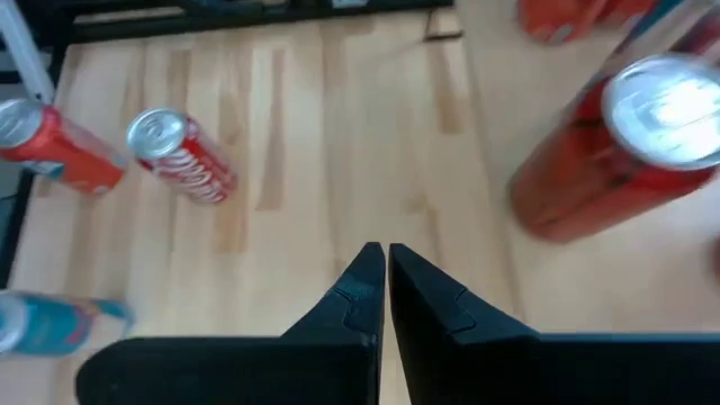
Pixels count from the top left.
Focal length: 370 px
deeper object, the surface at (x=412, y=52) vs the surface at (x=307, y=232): The surface at (x=412, y=52)
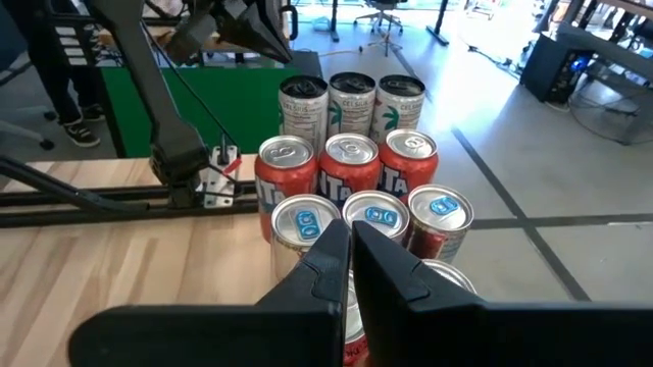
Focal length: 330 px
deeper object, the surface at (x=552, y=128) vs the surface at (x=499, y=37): The surface at (x=499, y=37)
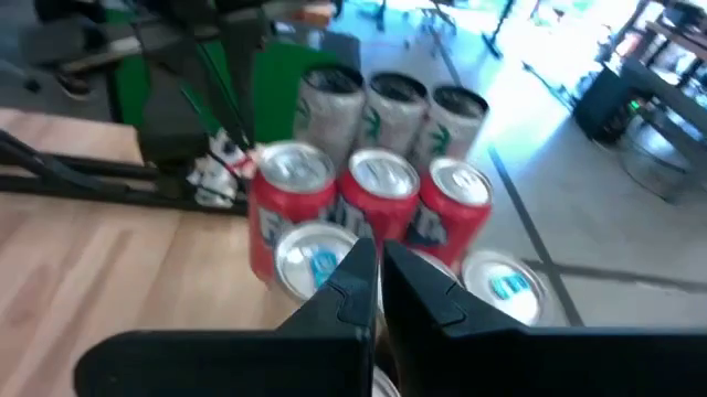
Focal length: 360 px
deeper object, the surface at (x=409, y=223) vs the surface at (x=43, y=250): The surface at (x=43, y=250)
